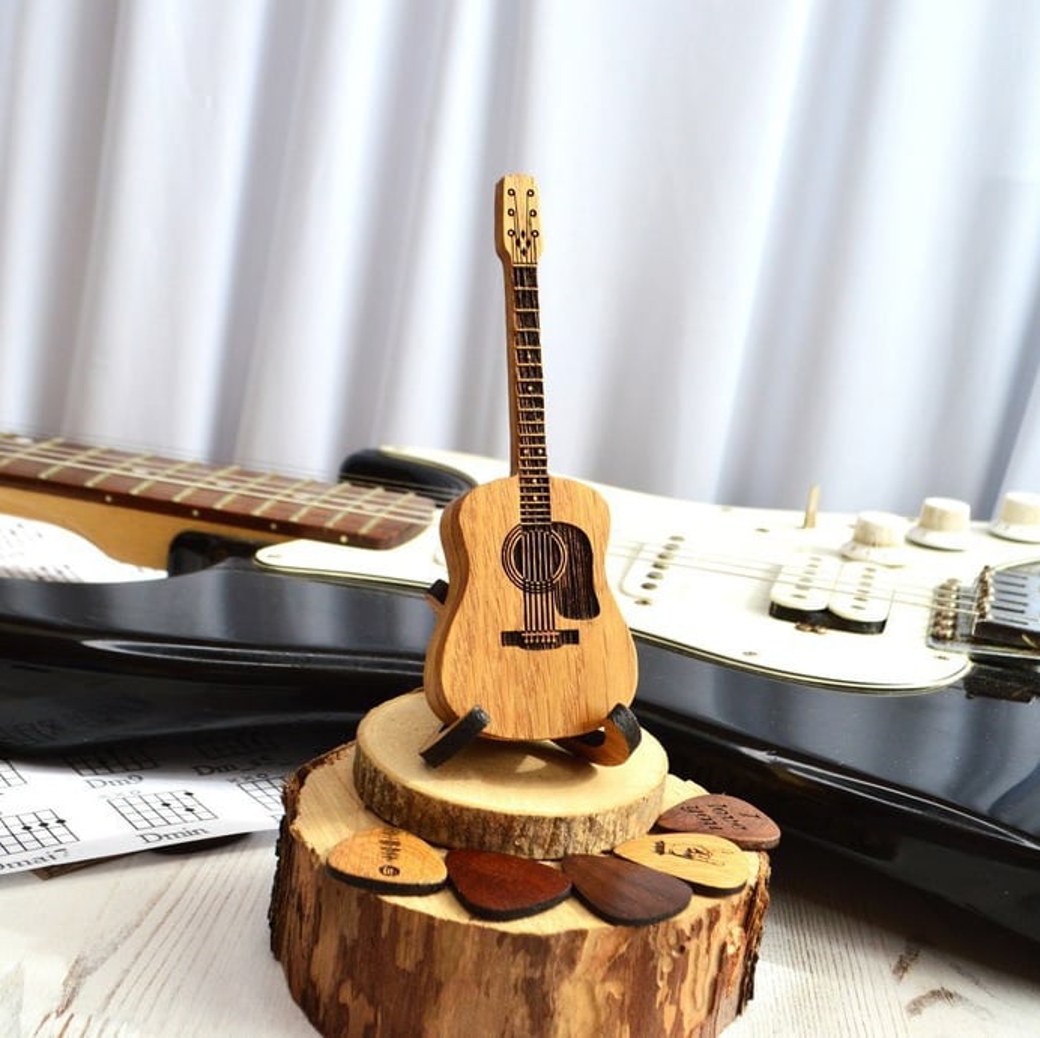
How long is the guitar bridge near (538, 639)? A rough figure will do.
Roughly 17 millimetres at its longest.
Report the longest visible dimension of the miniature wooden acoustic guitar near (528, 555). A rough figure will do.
It comes to about 128 millimetres.
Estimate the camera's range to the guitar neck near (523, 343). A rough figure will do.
It's 459 millimetres away.
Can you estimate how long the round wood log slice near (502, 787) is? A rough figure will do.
It's 69 millimetres long.
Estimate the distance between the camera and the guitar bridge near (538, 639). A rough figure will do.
The camera is 453 millimetres from the guitar bridge near (538, 639).
